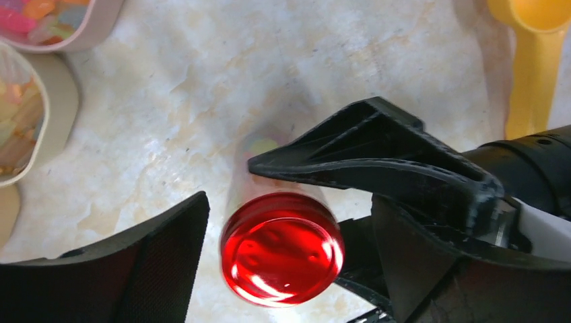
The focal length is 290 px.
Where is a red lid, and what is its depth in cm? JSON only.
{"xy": [282, 250], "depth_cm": 14.2}
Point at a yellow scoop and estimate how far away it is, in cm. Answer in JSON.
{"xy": [538, 18], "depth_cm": 20.1}
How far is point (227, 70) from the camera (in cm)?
22.9
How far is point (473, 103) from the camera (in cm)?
26.0
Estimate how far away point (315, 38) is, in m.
0.23
